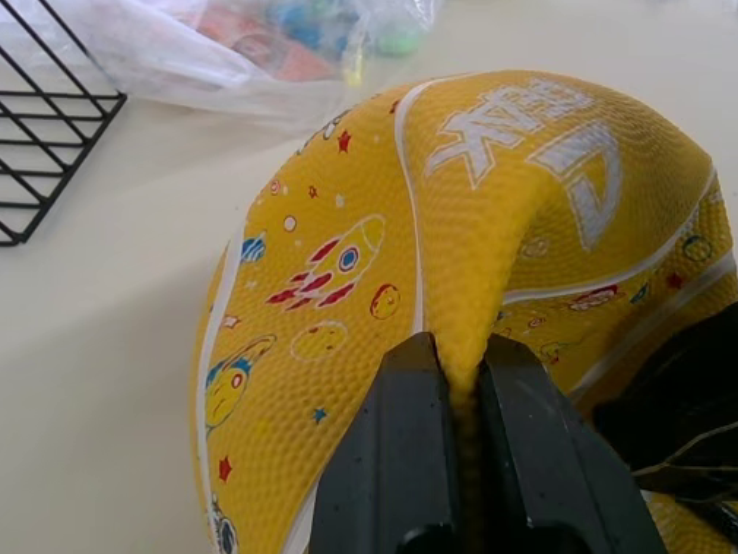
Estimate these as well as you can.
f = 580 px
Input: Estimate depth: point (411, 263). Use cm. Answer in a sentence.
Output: The z-distance from the camera to point (411, 263) is 10.8 cm.
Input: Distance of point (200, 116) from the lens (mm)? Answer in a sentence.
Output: From the viewpoint of this photo, point (200, 116) is 378 mm away.
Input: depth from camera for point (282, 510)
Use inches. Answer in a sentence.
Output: In camera coordinates, point (282, 510) has a depth of 3.8 in.
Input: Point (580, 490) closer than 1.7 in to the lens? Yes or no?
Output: no
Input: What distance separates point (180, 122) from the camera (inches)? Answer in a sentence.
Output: In camera coordinates, point (180, 122) has a depth of 14.7 in.
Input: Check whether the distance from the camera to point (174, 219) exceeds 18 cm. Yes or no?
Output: yes
